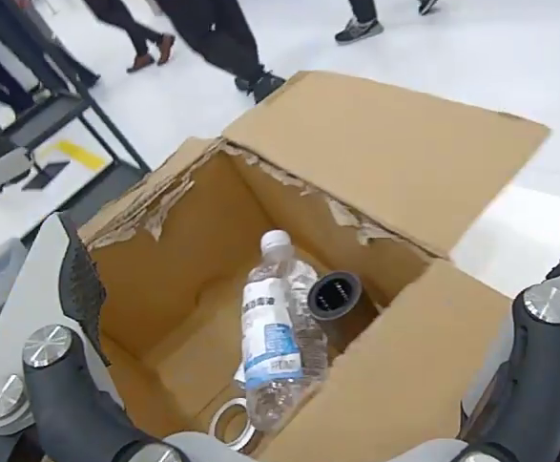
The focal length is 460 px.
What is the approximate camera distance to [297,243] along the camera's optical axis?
1.721ft

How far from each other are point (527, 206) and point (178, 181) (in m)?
0.358

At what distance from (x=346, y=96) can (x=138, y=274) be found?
10.96 inches

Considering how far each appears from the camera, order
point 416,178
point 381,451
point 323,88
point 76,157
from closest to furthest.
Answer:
point 381,451 → point 416,178 → point 323,88 → point 76,157

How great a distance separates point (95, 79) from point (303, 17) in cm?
180.0

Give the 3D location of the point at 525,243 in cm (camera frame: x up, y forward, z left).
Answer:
(-1.6, 42.2, -22.8)

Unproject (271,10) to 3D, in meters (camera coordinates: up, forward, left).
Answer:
(1.586, 3.210, 0.125)

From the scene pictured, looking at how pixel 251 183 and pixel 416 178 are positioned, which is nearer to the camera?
pixel 416 178

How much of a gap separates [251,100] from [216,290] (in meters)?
1.920

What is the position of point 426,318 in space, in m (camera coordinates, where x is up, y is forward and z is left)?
(-0.048, 0.244, -0.074)

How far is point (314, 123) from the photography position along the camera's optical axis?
16.06 inches

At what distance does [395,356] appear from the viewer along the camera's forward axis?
24.1 cm

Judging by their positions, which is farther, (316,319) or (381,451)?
(316,319)

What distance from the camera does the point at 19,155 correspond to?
0.554 m

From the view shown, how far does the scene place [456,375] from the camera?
217mm

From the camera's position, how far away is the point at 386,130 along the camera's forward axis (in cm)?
35.1

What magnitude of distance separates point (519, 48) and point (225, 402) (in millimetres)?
1777

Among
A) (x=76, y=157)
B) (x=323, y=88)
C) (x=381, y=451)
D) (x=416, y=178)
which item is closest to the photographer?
(x=381, y=451)

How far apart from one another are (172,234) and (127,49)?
4.059 metres

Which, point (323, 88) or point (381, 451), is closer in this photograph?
point (381, 451)

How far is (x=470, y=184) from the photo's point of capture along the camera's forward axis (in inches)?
11.03

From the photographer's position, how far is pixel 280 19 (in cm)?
298.5

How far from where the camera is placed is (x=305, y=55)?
7.967 feet
